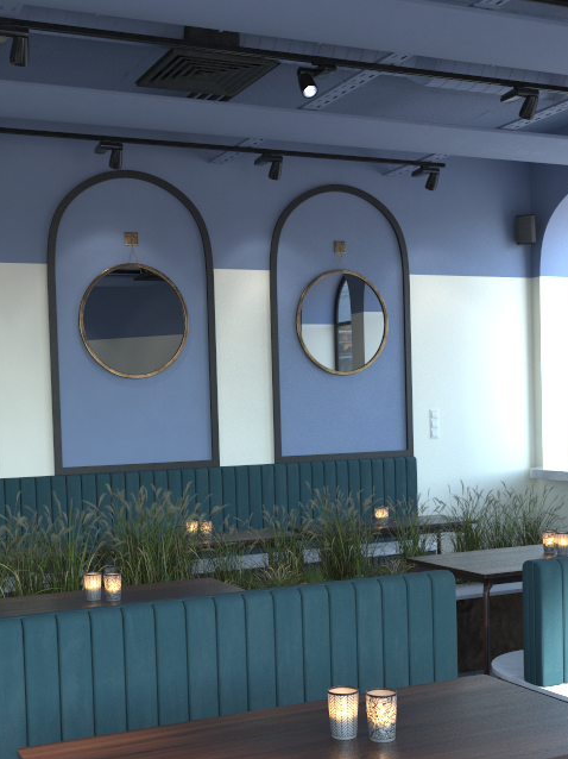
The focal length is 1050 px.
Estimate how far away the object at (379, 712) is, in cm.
264.5
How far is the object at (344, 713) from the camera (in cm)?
267.5
